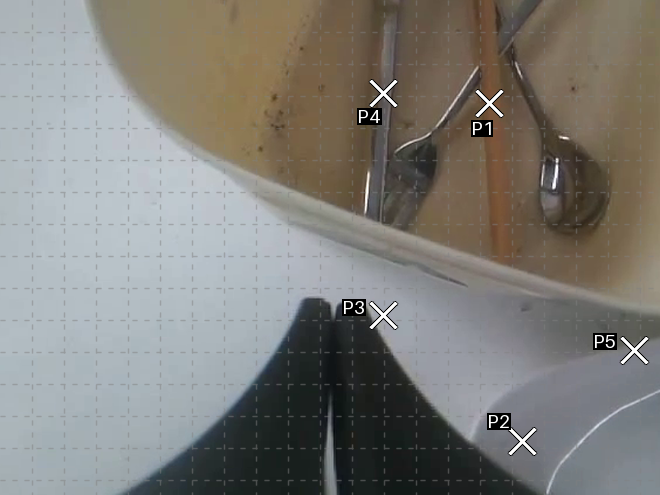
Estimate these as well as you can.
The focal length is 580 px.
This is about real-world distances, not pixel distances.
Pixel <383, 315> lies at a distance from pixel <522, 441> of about 7.5 centimeters.
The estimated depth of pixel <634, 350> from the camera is 24.2 centimeters.
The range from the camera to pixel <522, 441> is 23.9 centimeters.
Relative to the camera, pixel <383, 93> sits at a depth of 26.9 centimeters.
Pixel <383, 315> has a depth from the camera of 25.6 centimeters.
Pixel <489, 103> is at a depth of 26.8 centimeters.
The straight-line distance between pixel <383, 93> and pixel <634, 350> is 15.6 centimeters.
